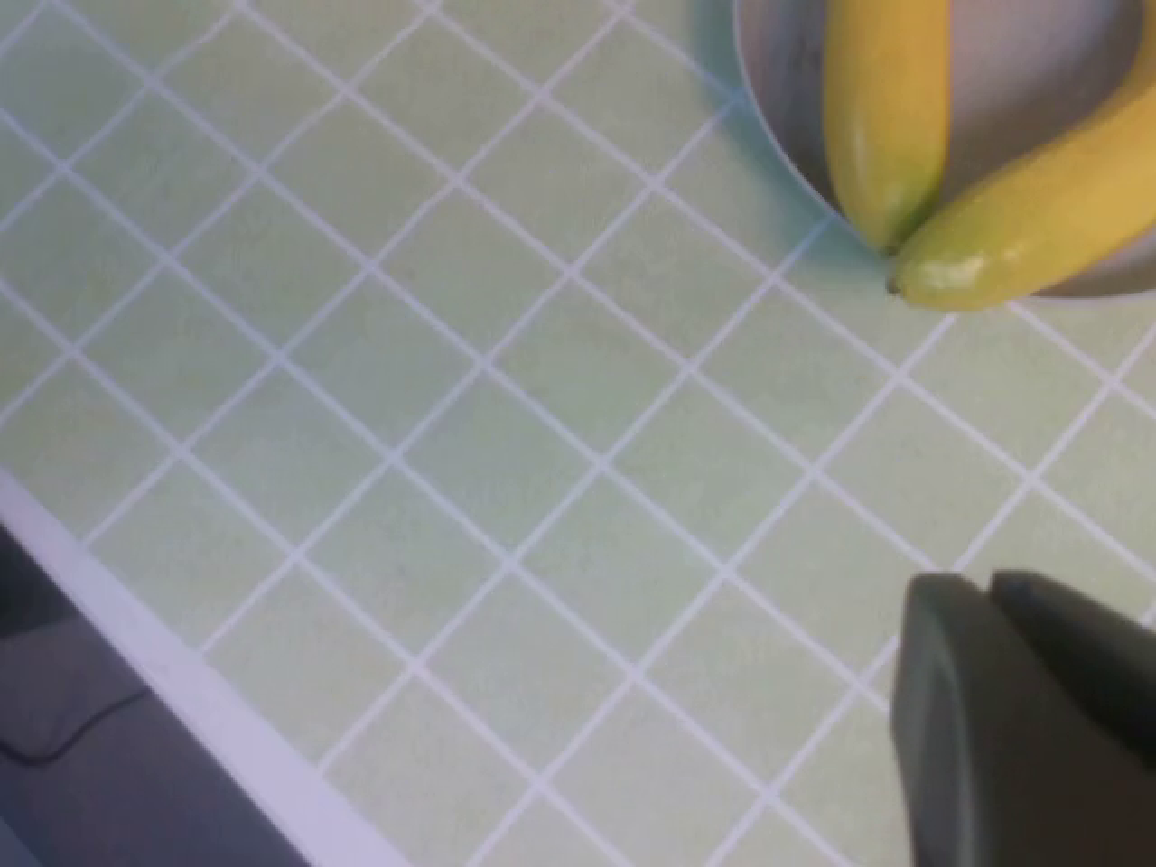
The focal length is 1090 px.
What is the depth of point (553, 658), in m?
0.324
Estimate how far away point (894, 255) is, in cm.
32.4
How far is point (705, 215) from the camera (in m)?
0.362
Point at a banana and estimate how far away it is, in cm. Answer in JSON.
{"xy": [889, 46], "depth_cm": 32.3}
